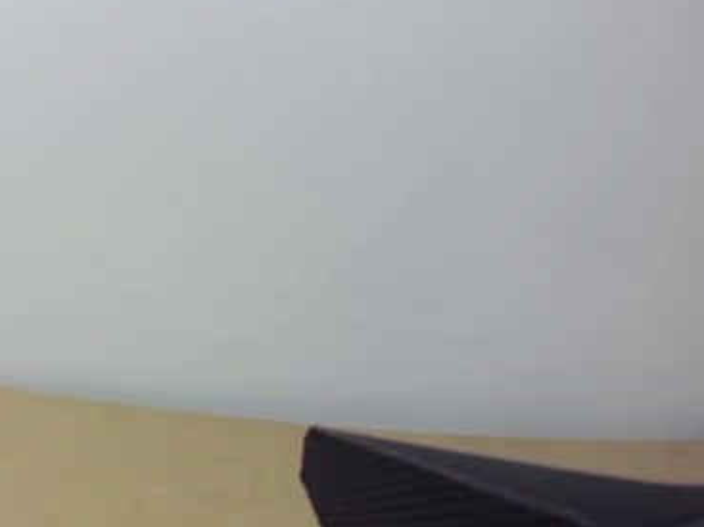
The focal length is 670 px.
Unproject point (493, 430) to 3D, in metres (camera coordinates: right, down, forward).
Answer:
(0.163, 0.175, 0.700)

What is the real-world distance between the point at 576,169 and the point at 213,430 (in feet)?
1.504

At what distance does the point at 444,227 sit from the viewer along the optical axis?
2.085 ft

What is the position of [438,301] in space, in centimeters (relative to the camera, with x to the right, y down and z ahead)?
(8.6, 3.6, 64.6)

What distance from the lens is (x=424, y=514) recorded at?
0.079m

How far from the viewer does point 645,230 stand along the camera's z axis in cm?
74.2

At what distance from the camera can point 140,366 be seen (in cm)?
55.0

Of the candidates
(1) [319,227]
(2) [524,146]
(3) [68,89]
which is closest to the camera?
(3) [68,89]

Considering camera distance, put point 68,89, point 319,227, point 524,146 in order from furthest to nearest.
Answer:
point 524,146
point 319,227
point 68,89

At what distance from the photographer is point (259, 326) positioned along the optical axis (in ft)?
1.913

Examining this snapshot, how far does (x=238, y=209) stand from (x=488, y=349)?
29.9 cm

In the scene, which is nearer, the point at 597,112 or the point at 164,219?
the point at 164,219

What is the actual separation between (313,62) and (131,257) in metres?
0.233

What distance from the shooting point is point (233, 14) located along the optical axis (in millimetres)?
533

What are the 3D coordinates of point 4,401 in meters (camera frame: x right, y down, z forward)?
(-0.276, 0.115, 0.477)

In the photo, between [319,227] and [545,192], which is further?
[545,192]

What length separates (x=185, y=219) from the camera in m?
0.544

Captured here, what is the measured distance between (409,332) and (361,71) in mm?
245

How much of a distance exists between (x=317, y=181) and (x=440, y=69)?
16.5 centimetres

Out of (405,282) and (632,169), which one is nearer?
(405,282)

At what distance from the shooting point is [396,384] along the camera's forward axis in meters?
0.644

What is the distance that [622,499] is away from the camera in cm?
6.3

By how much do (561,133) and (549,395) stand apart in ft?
0.915
